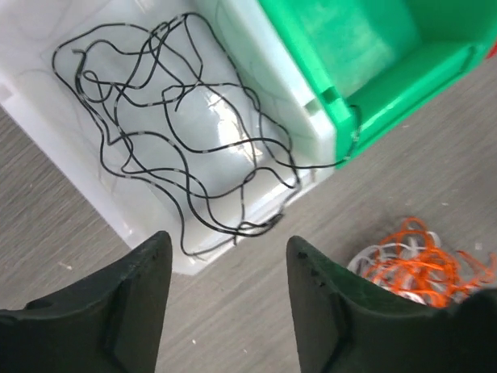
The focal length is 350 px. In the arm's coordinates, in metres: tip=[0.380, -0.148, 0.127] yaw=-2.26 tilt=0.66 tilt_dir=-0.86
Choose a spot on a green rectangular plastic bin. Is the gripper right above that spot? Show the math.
Green rectangular plastic bin: pixel (382, 52)
Where the gripper would land: (209, 187)
Offset right in the picture ≈ 0.124 m
Offset up in the picture ≈ 0.095 m
Picture right, in the arm's axes = (cos(yaw), sin(yaw)) = (cos(-2.26), sin(-2.26)) = (-0.636, -0.772)
Picture up, in the arm's axes = (-sin(yaw), cos(yaw)) = (0.772, -0.636)
Move = offset right × picture right + offset up × picture up = 0.124 × (-0.636, -0.772) + 0.095 × (0.772, -0.636) = (-0.006, -0.156) m
Goal = tip + move = (0.380, -0.148) + (-0.006, -0.156) = (0.374, -0.304) m
Length of the move = √((-0.006)² + (-0.156)²) = 0.156 m
Lined up (within 0.02 m)? 0.156 ≥ 0.02, so no
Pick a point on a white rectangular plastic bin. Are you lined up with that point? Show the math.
White rectangular plastic bin: pixel (1, 34)
Where the gripper would land: (209, 187)
Offset right in the picture ≈ -0.096 m
Offset up in the picture ≈ 0.087 m
Picture right, in the arm's axes = (cos(yaw), sin(yaw)) = (cos(-2.26), sin(-2.26)) = (-0.636, -0.772)
Picture up, in the arm's axes = (-sin(yaw), cos(yaw)) = (0.772, -0.636)
Move = offset right × picture right + offset up × picture up = -0.096 × (-0.636, -0.772) + 0.087 × (0.772, -0.636) = (0.128, 0.019) m
Goal = tip + move = (0.380, -0.148) + (0.128, 0.019) = (0.508, -0.129) m
Length of the move = √(0.128² + 0.019²) = 0.129 m
Lined up (within 0.02 m)? 0.129 ≥ 0.02, so no
